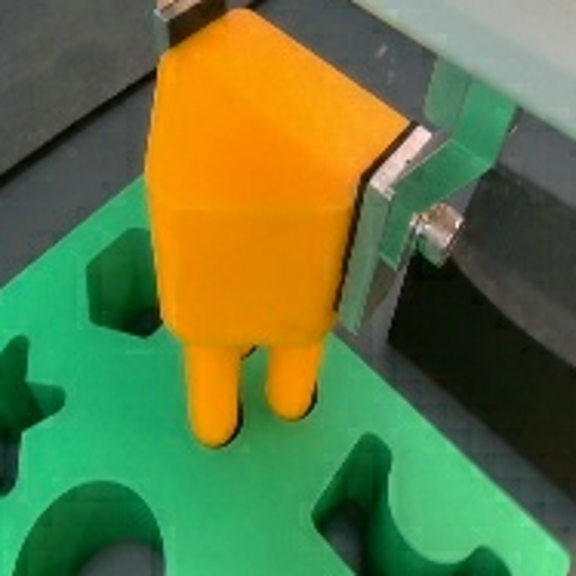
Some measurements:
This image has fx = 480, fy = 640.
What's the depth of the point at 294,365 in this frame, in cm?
16.6cm
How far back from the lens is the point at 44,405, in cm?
19.5cm
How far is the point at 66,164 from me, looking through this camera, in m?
0.326m
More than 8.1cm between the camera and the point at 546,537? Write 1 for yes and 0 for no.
1
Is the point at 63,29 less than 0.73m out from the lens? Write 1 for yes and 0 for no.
1
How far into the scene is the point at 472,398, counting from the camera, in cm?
24.6cm
